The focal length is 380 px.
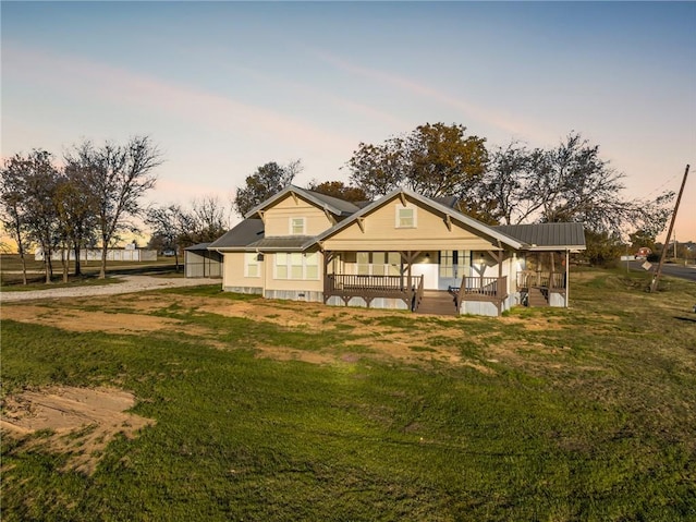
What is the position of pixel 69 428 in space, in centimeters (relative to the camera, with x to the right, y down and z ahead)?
(-427, 257, 588)

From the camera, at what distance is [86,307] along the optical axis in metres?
17.3

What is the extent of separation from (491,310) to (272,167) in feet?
141

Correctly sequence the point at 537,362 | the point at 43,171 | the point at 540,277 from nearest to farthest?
the point at 537,362
the point at 540,277
the point at 43,171

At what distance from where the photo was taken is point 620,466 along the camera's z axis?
4891mm

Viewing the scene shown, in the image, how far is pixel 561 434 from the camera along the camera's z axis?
18.9ft

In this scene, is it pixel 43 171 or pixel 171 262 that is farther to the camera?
pixel 171 262

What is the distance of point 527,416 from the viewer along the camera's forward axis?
635cm

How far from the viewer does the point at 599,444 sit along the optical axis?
549 cm

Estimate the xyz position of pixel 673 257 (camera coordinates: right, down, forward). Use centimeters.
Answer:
(6047, -63, 7118)

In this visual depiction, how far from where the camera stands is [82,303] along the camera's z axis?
1869 centimetres

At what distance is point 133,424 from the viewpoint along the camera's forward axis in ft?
19.6

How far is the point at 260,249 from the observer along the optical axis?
21521 mm

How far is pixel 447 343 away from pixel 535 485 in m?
7.08

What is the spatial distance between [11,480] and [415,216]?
16.4 metres

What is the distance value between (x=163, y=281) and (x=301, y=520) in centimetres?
3169

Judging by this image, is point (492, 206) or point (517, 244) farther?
point (492, 206)

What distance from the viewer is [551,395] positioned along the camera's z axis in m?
7.37

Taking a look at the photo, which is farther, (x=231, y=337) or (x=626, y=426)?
(x=231, y=337)

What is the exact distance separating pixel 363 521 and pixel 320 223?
18.7 m

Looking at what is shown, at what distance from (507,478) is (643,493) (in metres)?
1.48

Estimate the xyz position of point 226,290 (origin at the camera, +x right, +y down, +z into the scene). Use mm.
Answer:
(-7840, 1882, 24651)

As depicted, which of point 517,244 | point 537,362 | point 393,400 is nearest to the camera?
point 393,400
